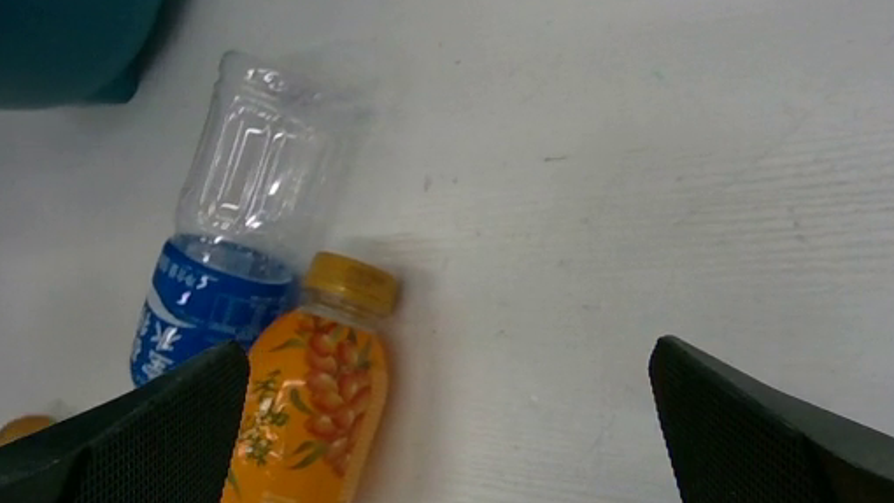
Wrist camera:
Along the viewing direction, how far away is the blue-labelled bottle at (253,195)? Answer in m.
0.319m.

hmm, the blue-labelled bottle at (253,195)... left of my hand or right?
Left.

